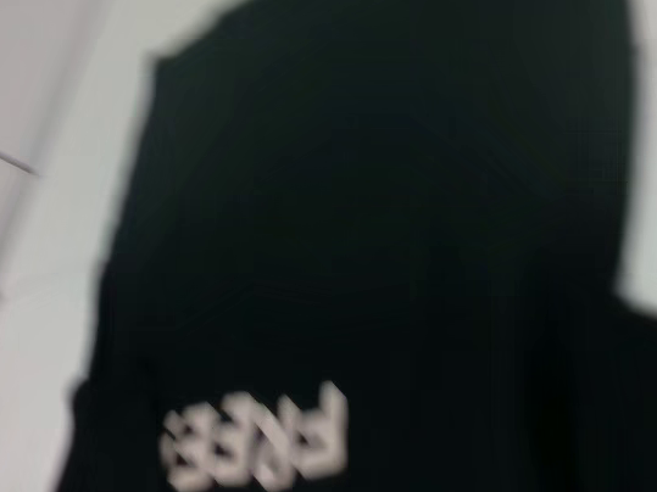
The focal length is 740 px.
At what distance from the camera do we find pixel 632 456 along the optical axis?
29.4 cm

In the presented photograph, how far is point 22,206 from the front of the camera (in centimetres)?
93.3

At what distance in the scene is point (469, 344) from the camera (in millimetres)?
370

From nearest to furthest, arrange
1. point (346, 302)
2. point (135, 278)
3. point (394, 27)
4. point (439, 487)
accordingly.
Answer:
point (439, 487) → point (346, 302) → point (394, 27) → point (135, 278)

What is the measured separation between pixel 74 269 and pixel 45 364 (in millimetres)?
99

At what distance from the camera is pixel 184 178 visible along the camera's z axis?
0.660 m

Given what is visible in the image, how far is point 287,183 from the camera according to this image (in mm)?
544

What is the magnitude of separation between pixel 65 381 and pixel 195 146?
238 millimetres

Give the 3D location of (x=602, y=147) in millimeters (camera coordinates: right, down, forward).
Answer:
(135, -48, 365)

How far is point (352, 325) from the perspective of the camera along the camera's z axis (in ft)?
1.427

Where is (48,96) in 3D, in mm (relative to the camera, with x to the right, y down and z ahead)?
(-367, -195, 983)

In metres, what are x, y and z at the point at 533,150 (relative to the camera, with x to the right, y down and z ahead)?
(0.109, -0.051, 0.395)

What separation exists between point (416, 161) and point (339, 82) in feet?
0.418

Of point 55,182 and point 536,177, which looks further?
point 55,182

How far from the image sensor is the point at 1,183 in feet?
3.025

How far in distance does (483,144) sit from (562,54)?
6.4cm

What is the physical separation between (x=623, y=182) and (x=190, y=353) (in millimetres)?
325

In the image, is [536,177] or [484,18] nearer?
[536,177]

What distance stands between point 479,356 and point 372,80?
0.238 m

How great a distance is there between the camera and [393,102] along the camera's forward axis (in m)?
0.497

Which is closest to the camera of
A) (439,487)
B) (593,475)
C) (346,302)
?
(593,475)

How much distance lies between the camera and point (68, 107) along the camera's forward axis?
3.164 feet

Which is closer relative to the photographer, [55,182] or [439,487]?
[439,487]
